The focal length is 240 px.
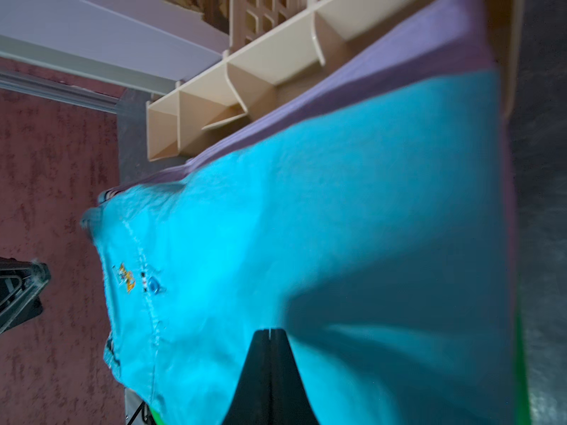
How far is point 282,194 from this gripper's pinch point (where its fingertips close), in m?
0.06

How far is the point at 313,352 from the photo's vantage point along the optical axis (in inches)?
3.88

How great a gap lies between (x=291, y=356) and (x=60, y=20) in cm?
24.8

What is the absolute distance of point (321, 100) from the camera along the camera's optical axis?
3.69 inches

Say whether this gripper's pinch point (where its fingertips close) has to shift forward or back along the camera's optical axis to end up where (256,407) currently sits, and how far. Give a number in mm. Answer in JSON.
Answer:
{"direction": "back", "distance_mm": 35}

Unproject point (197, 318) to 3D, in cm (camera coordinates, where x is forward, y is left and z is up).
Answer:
(16.4, 6.1, -6.9)

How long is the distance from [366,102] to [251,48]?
134 millimetres

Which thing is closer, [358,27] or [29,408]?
[358,27]

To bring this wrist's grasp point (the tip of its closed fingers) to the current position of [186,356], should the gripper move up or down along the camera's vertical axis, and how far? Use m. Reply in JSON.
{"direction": "down", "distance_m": 0.053}

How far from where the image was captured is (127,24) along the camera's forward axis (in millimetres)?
166

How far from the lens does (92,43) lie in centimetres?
18.1

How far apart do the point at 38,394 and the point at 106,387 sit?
151 millimetres

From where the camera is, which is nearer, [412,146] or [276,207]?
[412,146]

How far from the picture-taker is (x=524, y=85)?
15.4 centimetres

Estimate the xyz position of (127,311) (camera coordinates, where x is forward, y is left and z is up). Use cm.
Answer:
(24.3, 16.6, -9.8)

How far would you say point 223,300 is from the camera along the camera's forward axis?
0.14 meters

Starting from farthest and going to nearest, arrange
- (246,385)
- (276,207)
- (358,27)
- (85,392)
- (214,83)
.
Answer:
(85,392) > (214,83) > (358,27) > (276,207) > (246,385)

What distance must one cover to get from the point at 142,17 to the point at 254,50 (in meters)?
0.08

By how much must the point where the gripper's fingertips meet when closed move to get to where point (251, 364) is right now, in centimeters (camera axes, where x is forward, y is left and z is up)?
(-2.1, 0.4, 0.5)

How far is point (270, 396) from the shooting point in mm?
66

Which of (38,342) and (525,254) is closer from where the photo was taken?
(525,254)

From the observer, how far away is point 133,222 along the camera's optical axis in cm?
19.9

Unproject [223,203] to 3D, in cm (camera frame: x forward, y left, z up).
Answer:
(12.4, 3.2, 0.5)

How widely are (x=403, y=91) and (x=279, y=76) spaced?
159 mm

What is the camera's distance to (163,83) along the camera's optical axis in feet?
0.80

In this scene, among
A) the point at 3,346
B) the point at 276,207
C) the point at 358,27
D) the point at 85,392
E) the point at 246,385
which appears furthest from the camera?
the point at 85,392

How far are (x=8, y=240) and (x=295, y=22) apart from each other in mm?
779
